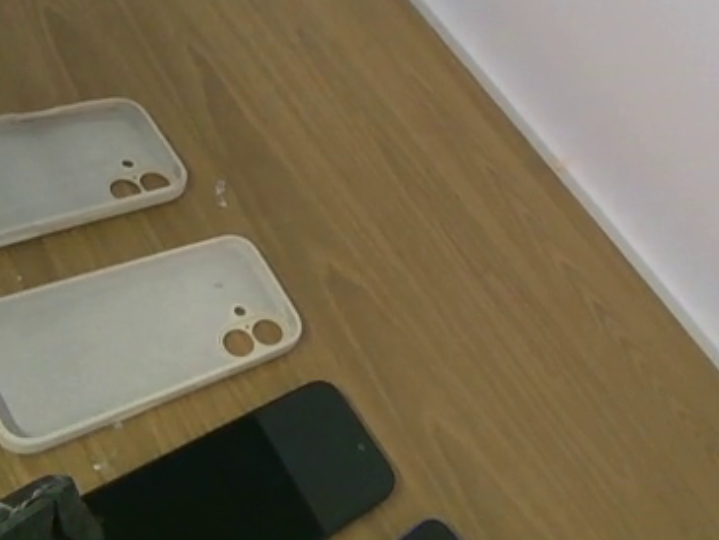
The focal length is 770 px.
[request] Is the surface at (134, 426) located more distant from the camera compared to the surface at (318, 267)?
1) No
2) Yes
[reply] 1
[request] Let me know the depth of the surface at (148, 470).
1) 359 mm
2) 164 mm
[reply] 1
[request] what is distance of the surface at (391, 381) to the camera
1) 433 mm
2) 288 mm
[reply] 1
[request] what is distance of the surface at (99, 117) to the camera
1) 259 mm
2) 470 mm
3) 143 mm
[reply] 2
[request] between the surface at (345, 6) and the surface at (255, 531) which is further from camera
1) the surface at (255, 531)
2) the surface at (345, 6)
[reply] 2
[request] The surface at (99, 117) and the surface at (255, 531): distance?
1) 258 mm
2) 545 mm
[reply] 1
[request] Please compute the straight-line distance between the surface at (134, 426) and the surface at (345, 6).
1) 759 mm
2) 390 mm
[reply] 2
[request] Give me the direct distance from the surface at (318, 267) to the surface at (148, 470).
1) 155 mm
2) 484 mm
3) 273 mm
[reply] 1
